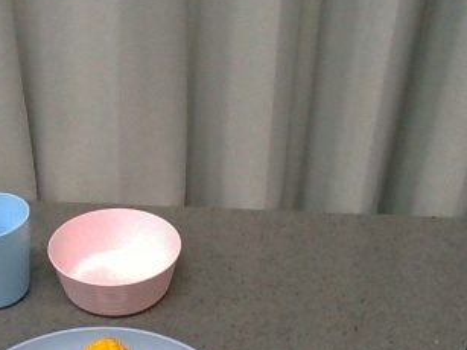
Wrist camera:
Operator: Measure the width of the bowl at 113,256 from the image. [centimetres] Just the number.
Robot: 11.4
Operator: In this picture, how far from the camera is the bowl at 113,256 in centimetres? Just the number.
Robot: 60.6
